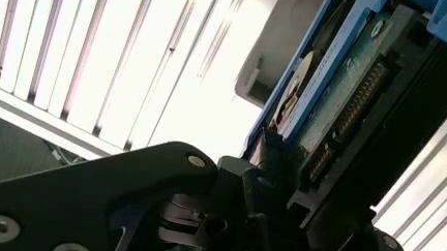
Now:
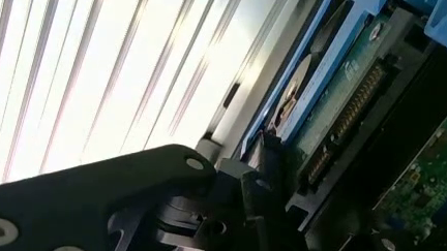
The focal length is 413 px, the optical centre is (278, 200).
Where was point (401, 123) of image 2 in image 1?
moved
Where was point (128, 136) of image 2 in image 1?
out of view
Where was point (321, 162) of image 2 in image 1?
moved
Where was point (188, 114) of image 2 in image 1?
out of view
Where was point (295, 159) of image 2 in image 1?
moved
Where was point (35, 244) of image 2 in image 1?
on the gripper
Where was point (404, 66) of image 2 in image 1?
moved
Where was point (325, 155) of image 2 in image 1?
moved
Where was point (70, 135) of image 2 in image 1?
out of view
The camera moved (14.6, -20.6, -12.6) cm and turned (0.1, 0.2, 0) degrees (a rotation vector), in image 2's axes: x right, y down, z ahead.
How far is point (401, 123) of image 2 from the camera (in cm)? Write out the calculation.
In image 1: it moved, so can't triangulate
Estimated depth ≈ 11.7 cm
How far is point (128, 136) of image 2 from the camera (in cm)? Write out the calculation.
In image 1: out of view, so can't triangulate
Estimated depth ≈ 48.8 cm
